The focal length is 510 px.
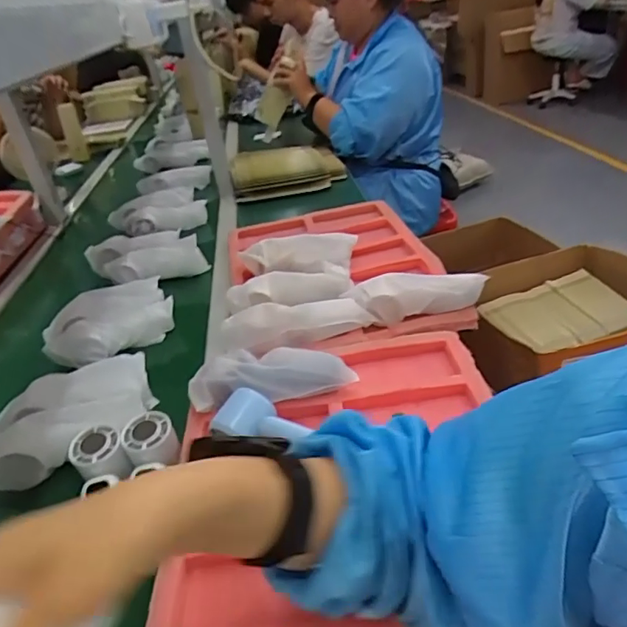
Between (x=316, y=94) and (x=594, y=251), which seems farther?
(x=316, y=94)

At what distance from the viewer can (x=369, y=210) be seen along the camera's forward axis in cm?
103.2

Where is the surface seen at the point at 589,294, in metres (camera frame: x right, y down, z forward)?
(0.638, -0.043, 1.189)

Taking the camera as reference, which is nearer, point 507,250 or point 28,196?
point 28,196

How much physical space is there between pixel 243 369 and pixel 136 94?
7.171 feet

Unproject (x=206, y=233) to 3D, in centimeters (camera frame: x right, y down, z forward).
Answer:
(-24.0, -18.0, 116.1)

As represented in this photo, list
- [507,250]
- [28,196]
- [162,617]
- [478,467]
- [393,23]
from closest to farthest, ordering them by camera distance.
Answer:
[478,467] → [162,617] → [28,196] → [393,23] → [507,250]

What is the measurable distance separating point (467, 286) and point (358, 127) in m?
0.757

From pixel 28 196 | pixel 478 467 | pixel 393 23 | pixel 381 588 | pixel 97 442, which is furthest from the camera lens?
pixel 393 23

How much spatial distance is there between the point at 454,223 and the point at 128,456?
1316 millimetres

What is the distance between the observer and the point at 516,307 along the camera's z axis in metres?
1.205

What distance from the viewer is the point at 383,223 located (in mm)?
978

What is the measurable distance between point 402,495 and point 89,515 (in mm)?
189

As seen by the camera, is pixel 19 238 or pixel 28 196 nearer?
pixel 19 238

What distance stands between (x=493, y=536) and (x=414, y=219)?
4.286 feet

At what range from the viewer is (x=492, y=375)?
1148mm

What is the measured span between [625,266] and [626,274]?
0.020 m

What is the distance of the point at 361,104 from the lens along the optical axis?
1.306 metres

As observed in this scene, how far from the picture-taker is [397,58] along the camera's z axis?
4.178 ft

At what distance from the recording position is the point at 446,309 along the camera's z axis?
707 millimetres

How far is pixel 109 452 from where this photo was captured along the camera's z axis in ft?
1.767

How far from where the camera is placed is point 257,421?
1.701 ft

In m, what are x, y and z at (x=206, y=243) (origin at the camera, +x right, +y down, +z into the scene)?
(-0.238, -0.157, 1.147)
